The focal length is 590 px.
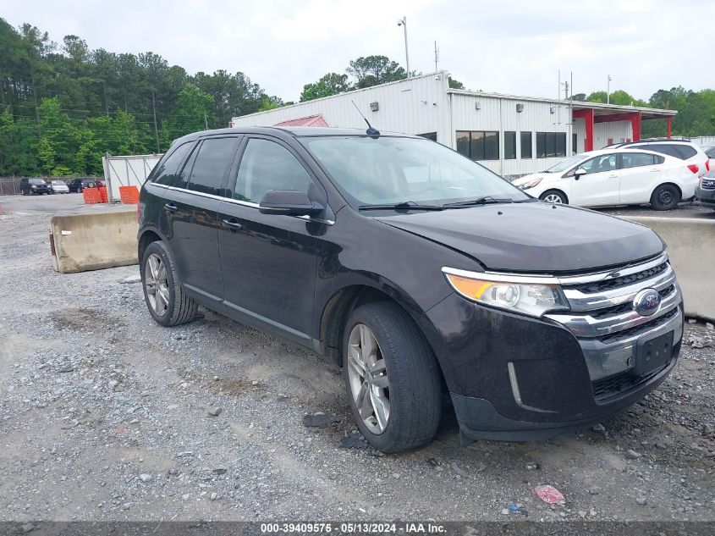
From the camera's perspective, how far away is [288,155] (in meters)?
4.09

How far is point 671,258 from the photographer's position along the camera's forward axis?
17.8 feet

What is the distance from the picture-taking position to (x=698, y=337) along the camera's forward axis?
494cm

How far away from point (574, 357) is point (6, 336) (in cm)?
543

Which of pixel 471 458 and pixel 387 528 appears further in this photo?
pixel 471 458

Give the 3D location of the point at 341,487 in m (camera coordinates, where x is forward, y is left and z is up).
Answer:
(3.02, 0.08, -1.12)

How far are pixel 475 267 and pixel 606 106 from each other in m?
37.1

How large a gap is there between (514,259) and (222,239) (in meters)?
2.49

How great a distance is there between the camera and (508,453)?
3.32 m

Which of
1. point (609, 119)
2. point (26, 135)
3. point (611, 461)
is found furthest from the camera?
point (26, 135)

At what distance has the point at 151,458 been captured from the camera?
3.37 metres

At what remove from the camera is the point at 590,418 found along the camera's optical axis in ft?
9.14

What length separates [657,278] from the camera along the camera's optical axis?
3.10 m

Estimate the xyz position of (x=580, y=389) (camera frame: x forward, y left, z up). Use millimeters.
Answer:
(2701, -1020, -558)

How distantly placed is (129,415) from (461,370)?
93.9 inches

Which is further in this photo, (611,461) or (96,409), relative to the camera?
(96,409)

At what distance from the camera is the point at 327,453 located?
3365 mm

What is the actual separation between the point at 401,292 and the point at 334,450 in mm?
1079

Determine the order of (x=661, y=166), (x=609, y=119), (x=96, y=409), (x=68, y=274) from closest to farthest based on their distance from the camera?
(x=96, y=409)
(x=68, y=274)
(x=661, y=166)
(x=609, y=119)

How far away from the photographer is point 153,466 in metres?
3.28

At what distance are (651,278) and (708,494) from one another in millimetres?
1074

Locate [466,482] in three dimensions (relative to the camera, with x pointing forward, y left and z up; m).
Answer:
(3.04, -0.56, -1.10)

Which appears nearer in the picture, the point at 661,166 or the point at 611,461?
the point at 611,461
